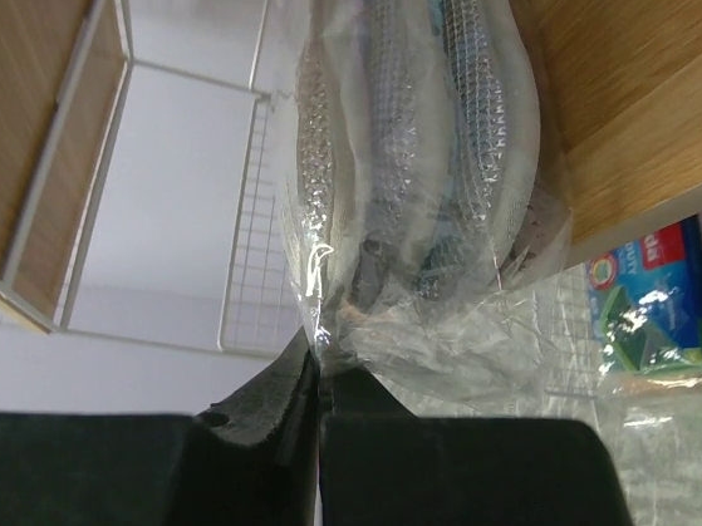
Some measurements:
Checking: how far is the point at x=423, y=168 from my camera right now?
10.1 centimeters
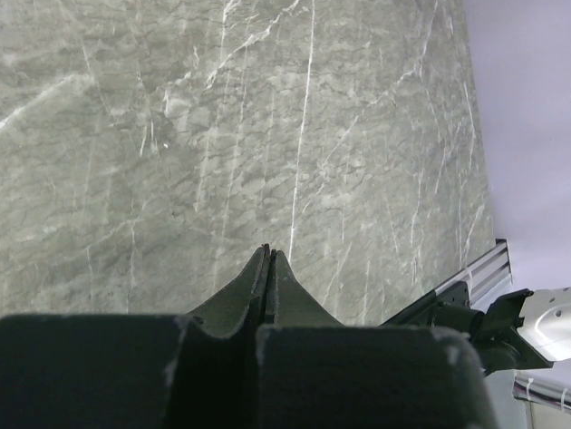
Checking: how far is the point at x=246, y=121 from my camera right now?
34.0 centimeters
